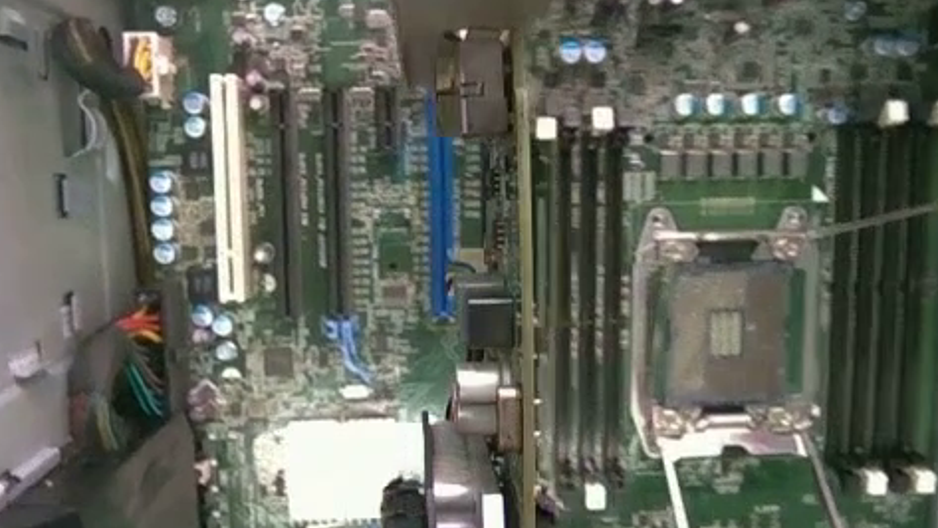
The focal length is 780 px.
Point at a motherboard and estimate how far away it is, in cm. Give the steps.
Location: (738, 130)
Endpoints: (158, 262), (937, 272)
Size in pixels = √((937 − 158)² + (272 − 262)²) = 779 px
Real size ≈ 31.4 cm
Depth = focal length × real size / size in pixels = 780 × 31.4 / 779 = 31.4 cm
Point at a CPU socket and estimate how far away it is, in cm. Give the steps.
Location: (726, 302)
Endpoints: (633, 331), (818, 331)
Size in pixels = 818 − 633 = 185 px
Real size ≈ 7.7 cm
Depth = focal length × real size / size in pixels = 780 × 7.7 / 185 = 32.5 cm
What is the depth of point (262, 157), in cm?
30.6
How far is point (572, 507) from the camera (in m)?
0.320
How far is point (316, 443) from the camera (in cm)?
31.7
